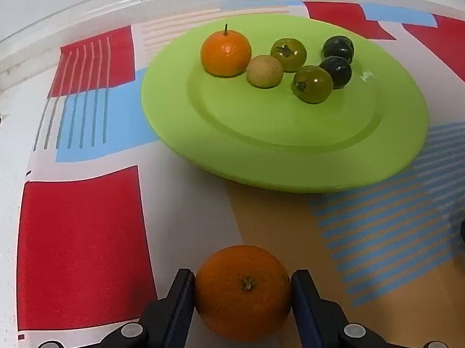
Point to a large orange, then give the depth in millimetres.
(244, 301), 95 mm
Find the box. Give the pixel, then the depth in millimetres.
I'd need a view that shows the box, and this one doesn't.
